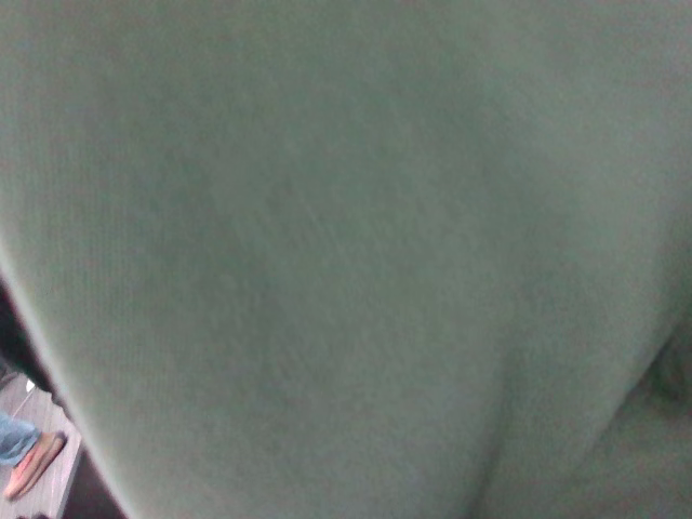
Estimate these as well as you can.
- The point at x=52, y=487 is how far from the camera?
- 98.3 inches.
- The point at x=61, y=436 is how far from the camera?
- 109.1 inches.
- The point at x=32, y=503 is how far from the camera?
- 98.7 inches.
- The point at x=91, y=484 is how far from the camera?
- 25.0 inches.
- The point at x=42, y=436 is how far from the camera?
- 114.0 inches.
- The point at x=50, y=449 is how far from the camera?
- 107.2 inches.
